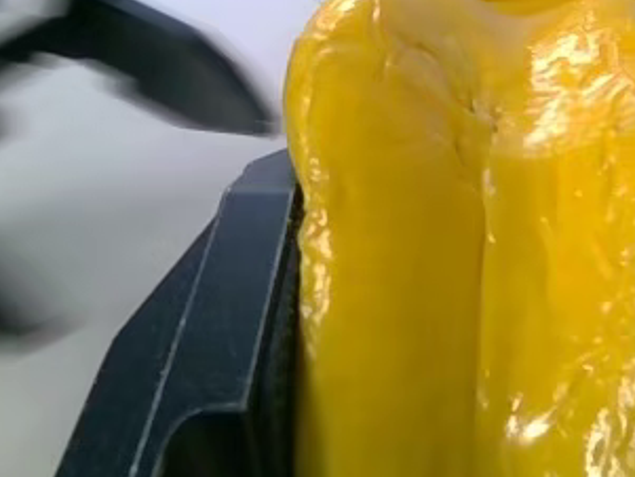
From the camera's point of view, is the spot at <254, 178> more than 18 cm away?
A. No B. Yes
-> A. No
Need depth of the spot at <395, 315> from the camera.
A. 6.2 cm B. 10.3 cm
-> A. 6.2 cm
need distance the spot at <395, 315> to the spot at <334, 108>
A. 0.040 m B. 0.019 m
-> B. 0.019 m
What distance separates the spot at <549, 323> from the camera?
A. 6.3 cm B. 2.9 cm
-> A. 6.3 cm
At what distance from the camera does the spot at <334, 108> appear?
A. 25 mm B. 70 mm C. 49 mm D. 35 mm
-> B. 70 mm
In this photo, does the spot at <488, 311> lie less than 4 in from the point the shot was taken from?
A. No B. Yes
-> B. Yes
